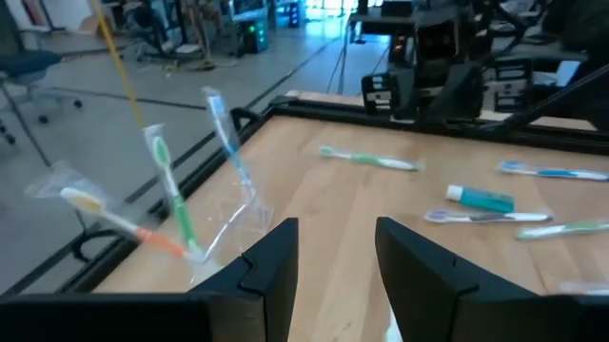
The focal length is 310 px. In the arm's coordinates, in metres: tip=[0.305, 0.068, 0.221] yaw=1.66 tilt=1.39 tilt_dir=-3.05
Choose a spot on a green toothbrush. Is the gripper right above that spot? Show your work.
Green toothbrush: pixel (162, 155)
Where the gripper would land: below the image
Gap right in the image ≈ -0.166 m
Gap up in the image ≈ 0.204 m
Image right, in the arm's axes = (cos(yaw), sin(yaw)) = (cos(1.66), sin(1.66)) = (-0.089, 0.996)
Image up, in the arm's axes = (-sin(yaw), cos(yaw)) = (-0.996, -0.089)
Move = gap right * image right + gap up * image up = -0.166 * (-0.089, 0.996) + 0.204 * (-0.996, -0.089) = (-0.188, -0.183) m
New position = tip + move = (0.305, 0.068) + (-0.188, -0.183) = (0.117, -0.115) m
Length of the move = sqrt((-0.188)^2 + (-0.183)^2) = 0.262 m
Lined up (within 0.02 m)? 0.262 >= 0.02, so no
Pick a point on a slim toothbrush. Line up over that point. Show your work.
Slim toothbrush: pixel (441, 217)
Where the gripper would land: below the image
Gap right in the image ≈ 0.178 m
Gap up in the image ≈ 0.267 m
Image right, in the arm's axes = (cos(yaw), sin(yaw)) = (cos(1.66), sin(1.66)) = (-0.089, 0.996)
Image up, in the arm's axes = (-sin(yaw), cos(yaw)) = (-0.996, -0.089)
Move = gap right * image right + gap up * image up = 0.178 * (-0.089, 0.996) + 0.267 * (-0.996, -0.089) = (-0.282, 0.154) m
New position = tip + move = (0.305, 0.068) + (-0.282, 0.154) = (0.023, 0.222) m
Length of the move = sqrt((-0.282)^2 + 0.154^2) = 0.321 m
Already lined up (within 0.02 m)? 0.321 >= 0.02, so no
